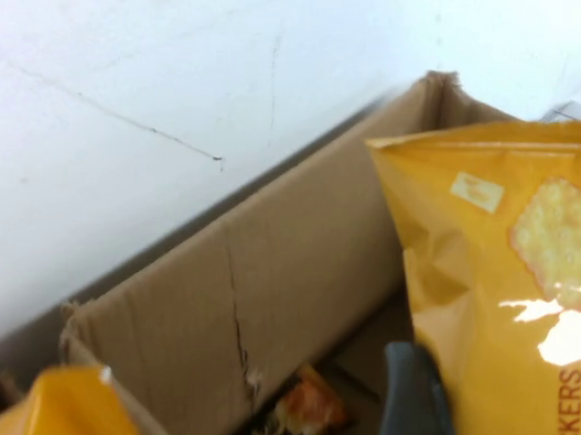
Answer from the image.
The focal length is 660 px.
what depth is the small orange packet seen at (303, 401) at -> 45.9 cm
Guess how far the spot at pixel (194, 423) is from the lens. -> 41.5 cm
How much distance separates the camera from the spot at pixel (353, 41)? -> 41.4 cm
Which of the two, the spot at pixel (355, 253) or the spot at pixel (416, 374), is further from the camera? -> the spot at pixel (355, 253)
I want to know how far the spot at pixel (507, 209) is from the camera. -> 10.2 cm
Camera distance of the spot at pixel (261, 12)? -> 34.7 cm
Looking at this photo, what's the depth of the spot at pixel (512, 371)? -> 10.0 cm
